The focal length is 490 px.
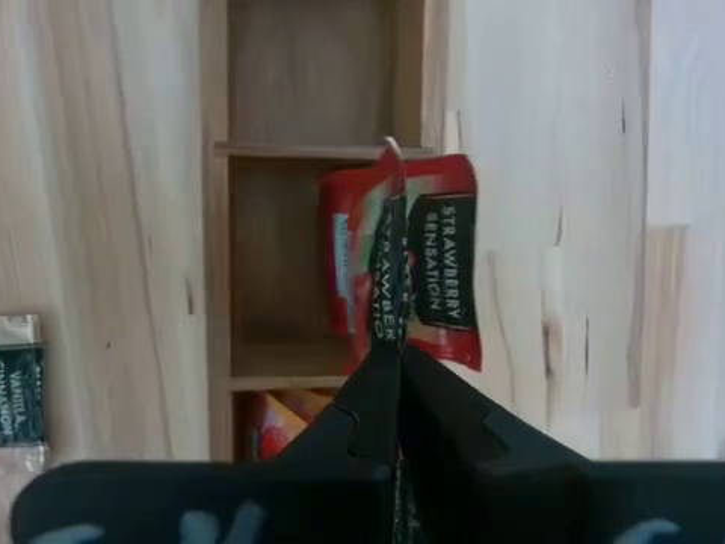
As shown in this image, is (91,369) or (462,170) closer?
(462,170)

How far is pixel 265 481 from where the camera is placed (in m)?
0.035

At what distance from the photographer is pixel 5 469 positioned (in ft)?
0.645

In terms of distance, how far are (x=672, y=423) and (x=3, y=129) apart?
0.334m

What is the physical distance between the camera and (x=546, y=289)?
23.3cm

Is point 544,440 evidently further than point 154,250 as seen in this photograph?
No

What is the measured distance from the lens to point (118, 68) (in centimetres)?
18.7

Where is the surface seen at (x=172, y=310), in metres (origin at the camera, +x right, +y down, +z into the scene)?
(-0.079, 0.016, 0.203)

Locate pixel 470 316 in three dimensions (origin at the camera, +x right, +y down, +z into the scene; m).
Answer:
(0.033, 0.014, 0.154)

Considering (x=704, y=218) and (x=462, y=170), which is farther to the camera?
(x=704, y=218)

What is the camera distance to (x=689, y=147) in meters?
0.236

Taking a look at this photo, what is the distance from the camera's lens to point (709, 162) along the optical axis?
0.239 m

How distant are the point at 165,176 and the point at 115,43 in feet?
0.174

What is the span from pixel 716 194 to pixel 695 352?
8.0cm

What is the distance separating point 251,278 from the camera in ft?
0.667

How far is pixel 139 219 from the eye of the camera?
0.196 metres

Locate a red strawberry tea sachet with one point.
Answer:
(404, 259)

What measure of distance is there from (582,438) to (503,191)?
131 mm
